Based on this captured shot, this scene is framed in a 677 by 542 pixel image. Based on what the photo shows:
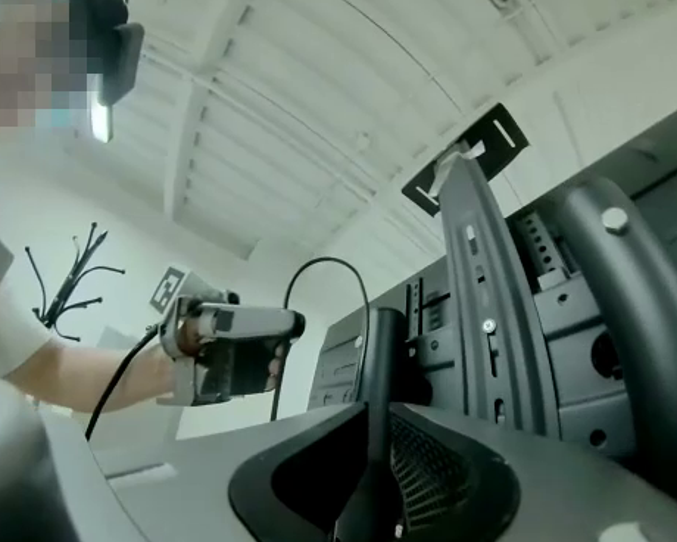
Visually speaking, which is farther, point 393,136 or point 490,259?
point 393,136

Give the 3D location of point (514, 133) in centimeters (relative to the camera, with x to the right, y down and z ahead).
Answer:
(30.0, -26.1, 29.3)

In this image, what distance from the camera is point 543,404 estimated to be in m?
0.08

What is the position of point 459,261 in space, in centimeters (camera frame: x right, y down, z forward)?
(12.4, -1.2, 20.7)

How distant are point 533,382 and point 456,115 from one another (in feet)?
5.10

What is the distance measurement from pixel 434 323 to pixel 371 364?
0.17 metres

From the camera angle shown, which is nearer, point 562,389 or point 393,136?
point 562,389

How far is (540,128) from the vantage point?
934mm

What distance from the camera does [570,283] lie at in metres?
0.10

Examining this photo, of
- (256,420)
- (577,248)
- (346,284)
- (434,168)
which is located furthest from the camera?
(346,284)

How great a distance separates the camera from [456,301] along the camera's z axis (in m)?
0.19

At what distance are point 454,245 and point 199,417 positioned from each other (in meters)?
1.84

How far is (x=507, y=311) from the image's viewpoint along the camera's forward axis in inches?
5.28

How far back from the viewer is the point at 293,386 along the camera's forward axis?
1.74m

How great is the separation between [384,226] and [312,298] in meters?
1.03

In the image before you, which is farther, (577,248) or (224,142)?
(224,142)

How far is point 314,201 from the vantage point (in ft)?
6.10

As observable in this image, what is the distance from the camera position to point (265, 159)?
5.389 ft

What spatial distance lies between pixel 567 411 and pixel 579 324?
55 millimetres

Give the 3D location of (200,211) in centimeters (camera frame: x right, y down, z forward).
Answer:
(-142.0, -62.5, 216.1)

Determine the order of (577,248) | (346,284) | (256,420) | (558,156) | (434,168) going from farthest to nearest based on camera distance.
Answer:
(346,284)
(256,420)
(558,156)
(434,168)
(577,248)

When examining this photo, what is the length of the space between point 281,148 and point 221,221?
1108 millimetres

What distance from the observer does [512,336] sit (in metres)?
0.12
